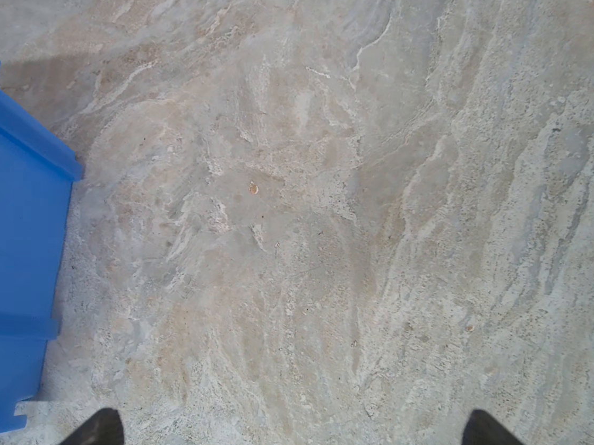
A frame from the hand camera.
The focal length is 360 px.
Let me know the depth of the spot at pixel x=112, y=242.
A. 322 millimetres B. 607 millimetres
A
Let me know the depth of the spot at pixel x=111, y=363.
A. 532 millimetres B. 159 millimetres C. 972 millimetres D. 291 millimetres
D
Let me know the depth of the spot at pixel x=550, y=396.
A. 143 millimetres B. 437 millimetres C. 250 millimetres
C
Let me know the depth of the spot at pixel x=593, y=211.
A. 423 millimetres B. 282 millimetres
B
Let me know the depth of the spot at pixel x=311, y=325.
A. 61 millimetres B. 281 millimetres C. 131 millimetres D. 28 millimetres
B
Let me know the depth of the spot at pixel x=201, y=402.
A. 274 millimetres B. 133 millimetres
A
